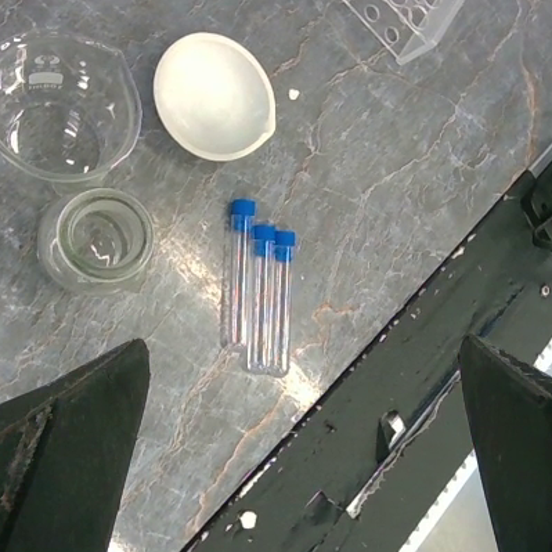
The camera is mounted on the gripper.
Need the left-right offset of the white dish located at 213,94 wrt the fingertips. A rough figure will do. left 49 millimetres
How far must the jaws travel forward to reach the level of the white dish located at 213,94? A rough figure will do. 180 millimetres
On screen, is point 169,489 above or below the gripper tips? below
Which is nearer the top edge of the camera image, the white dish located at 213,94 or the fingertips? the white dish located at 213,94
